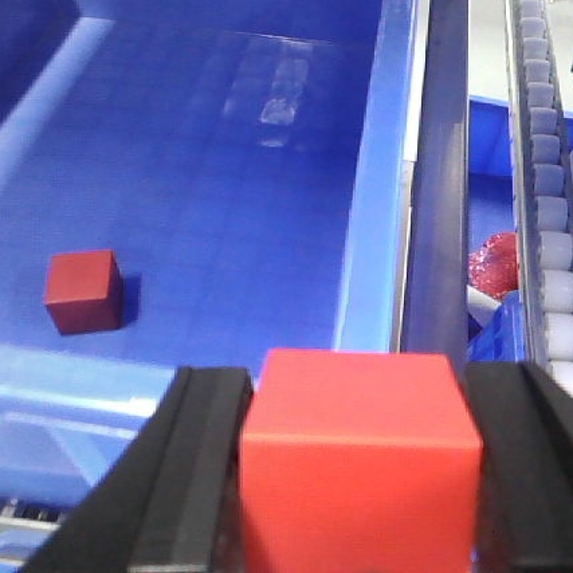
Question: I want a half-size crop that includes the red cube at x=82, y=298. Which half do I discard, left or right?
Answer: right

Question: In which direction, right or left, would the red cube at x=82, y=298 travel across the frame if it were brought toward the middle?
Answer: right

